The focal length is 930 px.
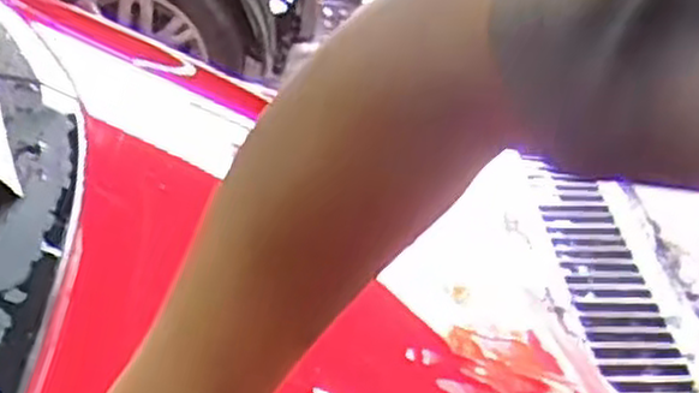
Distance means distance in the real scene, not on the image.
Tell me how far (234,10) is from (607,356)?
1497mm

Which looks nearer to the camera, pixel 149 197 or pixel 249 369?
pixel 249 369

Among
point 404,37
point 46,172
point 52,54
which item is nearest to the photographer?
point 404,37

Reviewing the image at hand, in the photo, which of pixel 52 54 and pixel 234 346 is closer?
pixel 234 346

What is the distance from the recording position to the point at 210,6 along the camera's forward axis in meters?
2.741

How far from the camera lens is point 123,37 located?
1.015 metres

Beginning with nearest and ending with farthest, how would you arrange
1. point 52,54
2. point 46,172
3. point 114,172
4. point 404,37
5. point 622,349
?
point 404,37 → point 46,172 → point 52,54 → point 114,172 → point 622,349

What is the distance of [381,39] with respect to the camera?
392 millimetres

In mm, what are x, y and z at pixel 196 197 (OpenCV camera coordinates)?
(-180, 2, 1089)

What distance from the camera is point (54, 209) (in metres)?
0.707

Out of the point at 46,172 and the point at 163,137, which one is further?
the point at 163,137

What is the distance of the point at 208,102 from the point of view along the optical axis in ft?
3.236

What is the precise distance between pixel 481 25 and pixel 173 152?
26.91 inches

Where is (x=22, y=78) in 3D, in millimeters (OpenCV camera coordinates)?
(-305, -109, 868)

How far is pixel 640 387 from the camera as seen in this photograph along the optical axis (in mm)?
1974

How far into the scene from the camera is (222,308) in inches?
15.74

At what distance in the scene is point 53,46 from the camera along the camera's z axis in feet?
3.244

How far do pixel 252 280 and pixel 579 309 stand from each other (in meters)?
1.868

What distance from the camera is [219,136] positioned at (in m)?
1.021

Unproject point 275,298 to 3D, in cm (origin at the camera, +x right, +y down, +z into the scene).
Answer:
(-3.2, 4.5, 40.5)

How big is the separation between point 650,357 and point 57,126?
1.605 metres

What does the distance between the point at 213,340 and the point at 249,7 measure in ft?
8.230

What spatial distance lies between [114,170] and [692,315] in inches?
62.52
